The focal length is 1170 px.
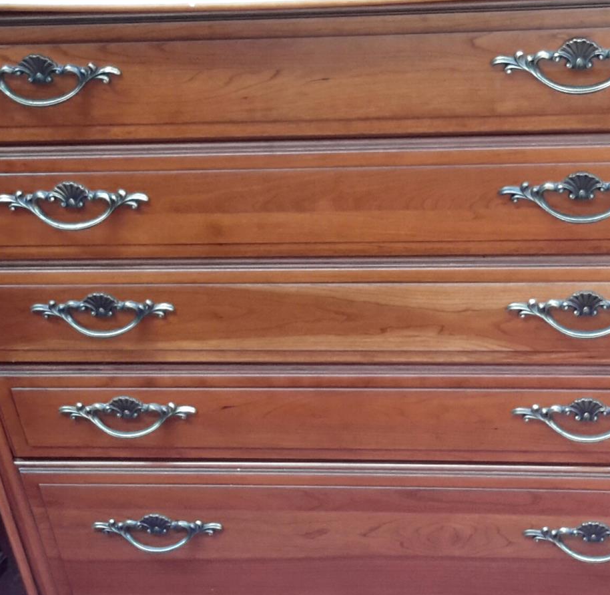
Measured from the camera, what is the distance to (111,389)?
1.32 metres

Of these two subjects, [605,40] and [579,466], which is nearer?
[605,40]

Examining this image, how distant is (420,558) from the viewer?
139 cm

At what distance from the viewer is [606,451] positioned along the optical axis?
1263mm

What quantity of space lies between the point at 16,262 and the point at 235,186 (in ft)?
0.86

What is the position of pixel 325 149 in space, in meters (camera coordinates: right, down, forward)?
(0.02, -0.14, 1.11)

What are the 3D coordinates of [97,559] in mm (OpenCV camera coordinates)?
(-252, 318, 1462)

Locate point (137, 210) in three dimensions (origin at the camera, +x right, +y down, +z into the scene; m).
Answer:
(-0.17, -0.09, 1.18)

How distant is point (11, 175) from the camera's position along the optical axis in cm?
117

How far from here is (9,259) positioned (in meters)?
1.24

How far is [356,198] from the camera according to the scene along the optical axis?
1.13m

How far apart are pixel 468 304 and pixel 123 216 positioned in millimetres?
360

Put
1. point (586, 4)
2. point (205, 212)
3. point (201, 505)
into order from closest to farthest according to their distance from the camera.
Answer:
1. point (586, 4)
2. point (205, 212)
3. point (201, 505)

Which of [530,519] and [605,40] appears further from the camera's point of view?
[530,519]

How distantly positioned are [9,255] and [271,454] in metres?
0.37

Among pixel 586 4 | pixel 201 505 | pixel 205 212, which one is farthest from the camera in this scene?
pixel 201 505

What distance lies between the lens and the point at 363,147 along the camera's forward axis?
1.10 meters

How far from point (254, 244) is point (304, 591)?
496 mm

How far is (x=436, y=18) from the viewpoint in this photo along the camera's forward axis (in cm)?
101

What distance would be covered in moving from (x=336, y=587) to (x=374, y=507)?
14 cm

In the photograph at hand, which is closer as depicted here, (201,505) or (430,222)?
(430,222)

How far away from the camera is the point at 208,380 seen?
130 centimetres

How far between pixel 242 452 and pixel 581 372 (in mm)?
394
